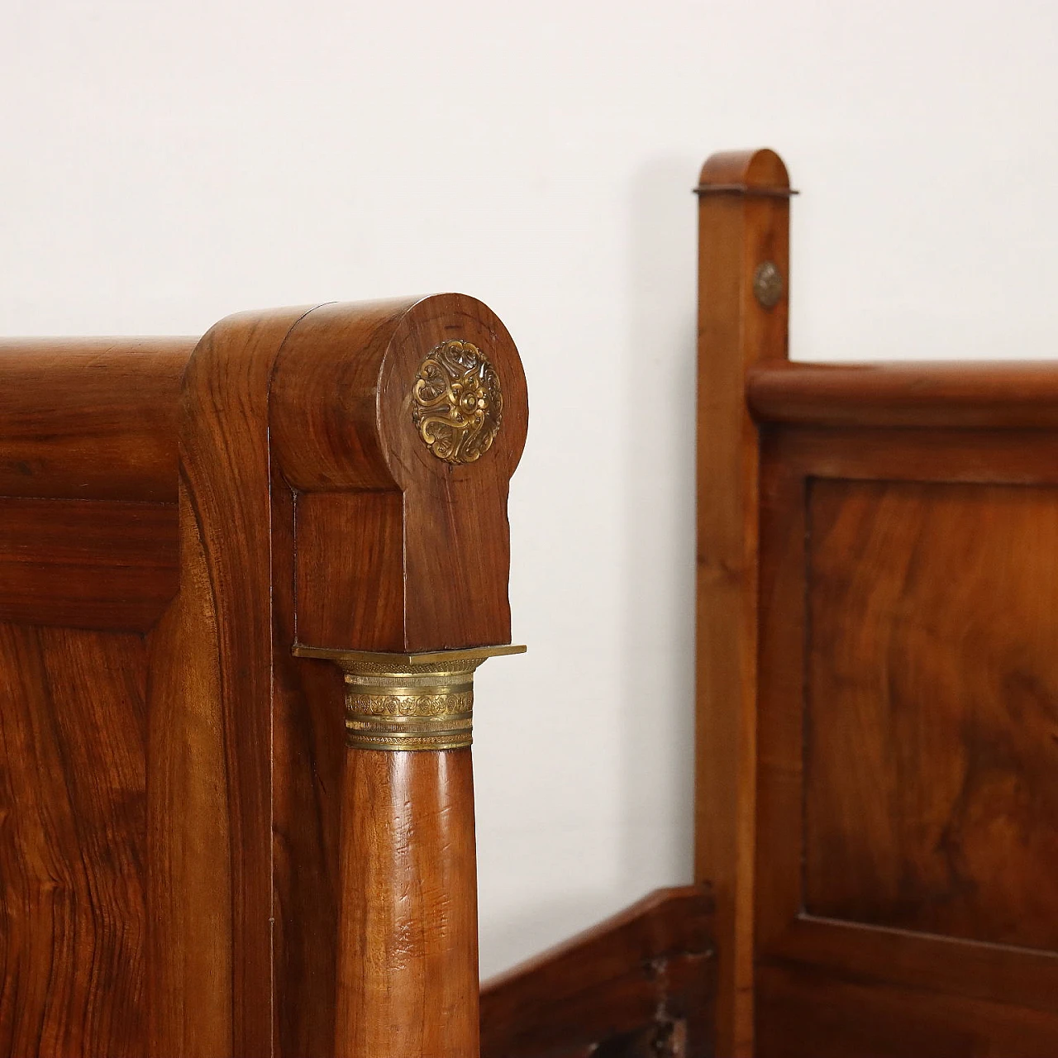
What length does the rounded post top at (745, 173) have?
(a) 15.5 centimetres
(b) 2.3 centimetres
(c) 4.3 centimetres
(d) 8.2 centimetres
(d) 8.2 centimetres
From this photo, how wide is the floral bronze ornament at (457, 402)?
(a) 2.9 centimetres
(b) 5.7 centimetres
(b) 5.7 centimetres
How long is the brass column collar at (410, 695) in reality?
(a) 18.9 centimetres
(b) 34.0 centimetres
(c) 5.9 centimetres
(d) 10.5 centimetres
(d) 10.5 centimetres
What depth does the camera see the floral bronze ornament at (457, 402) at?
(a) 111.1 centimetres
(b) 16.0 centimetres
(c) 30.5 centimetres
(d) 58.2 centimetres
(a) 111.1 centimetres
